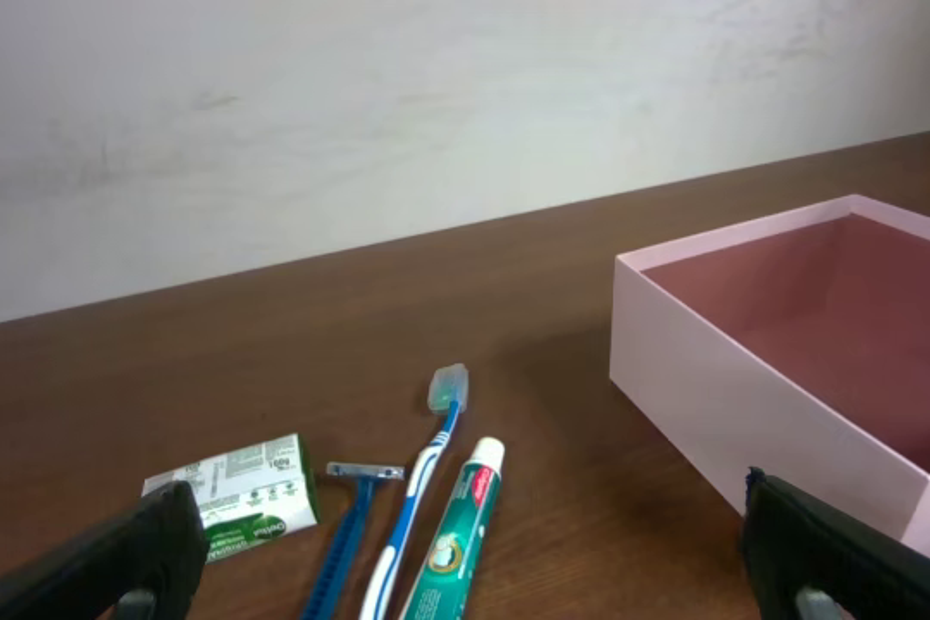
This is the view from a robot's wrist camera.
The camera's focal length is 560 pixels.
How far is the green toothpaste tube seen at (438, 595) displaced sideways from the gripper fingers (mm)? Around 16 mm to the left.
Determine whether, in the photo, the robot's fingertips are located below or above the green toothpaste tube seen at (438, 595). The robot's fingertips appear above the green toothpaste tube seen at (438, 595) in the photo.
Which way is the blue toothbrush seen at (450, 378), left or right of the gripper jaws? It's left for the blue toothbrush seen at (450, 378).
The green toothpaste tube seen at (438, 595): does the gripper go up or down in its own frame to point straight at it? You'd move down.
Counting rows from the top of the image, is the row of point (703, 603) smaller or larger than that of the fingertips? The row number is larger for point (703, 603).
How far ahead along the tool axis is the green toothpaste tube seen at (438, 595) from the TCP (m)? About 0.094 m.
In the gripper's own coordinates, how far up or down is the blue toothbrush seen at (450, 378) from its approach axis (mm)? Go 135 mm down.
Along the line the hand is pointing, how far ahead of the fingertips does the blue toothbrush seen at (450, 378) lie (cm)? 25.0 cm along the approach axis.
